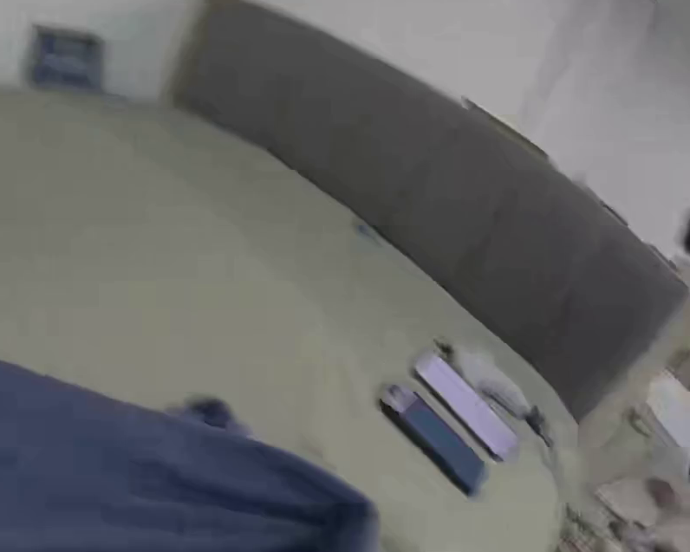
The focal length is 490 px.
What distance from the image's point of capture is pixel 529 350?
81.0cm

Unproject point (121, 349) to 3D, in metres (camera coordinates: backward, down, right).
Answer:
(-0.402, 0.065, -0.197)

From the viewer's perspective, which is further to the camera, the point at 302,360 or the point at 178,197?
the point at 178,197

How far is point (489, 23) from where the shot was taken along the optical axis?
2.243 metres

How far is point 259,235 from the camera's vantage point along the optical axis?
737 mm

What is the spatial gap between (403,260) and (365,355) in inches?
12.53

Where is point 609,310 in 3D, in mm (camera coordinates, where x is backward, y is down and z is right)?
(-746, 41, 435)

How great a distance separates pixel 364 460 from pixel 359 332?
0.218m

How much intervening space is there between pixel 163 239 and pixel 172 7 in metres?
0.820

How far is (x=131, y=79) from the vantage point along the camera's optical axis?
1107 mm

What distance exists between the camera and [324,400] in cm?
50.4

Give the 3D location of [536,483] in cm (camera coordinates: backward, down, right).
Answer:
(-59.8, 25.6, 26.8)

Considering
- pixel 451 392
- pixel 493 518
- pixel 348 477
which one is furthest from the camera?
pixel 451 392

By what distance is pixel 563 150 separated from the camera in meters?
3.162

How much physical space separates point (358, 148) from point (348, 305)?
37.1cm

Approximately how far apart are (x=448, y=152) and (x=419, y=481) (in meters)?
0.569

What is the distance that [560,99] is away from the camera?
301.7cm

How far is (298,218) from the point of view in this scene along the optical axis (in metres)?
0.855

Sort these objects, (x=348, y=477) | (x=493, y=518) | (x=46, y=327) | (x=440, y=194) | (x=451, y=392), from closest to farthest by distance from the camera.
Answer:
(x=46, y=327) < (x=348, y=477) < (x=493, y=518) < (x=451, y=392) < (x=440, y=194)

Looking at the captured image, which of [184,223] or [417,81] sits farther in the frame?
[417,81]

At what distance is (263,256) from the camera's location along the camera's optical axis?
0.687 metres

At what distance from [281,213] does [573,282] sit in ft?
1.637

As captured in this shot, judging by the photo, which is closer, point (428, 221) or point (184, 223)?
point (184, 223)
